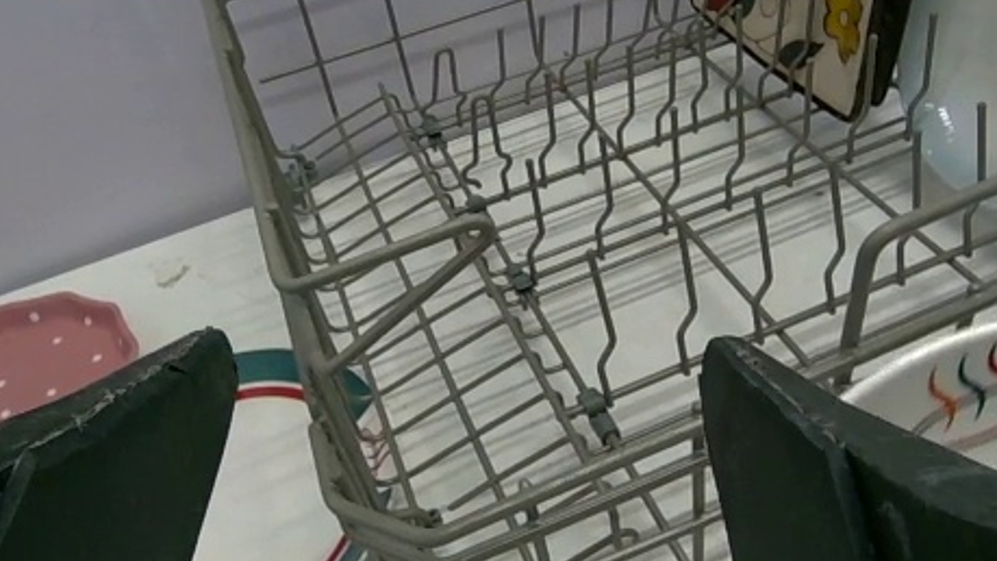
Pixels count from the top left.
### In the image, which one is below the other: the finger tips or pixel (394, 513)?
Pixel (394, 513).

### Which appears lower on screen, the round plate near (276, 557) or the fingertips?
The round plate near (276, 557).

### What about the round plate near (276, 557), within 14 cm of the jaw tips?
No.

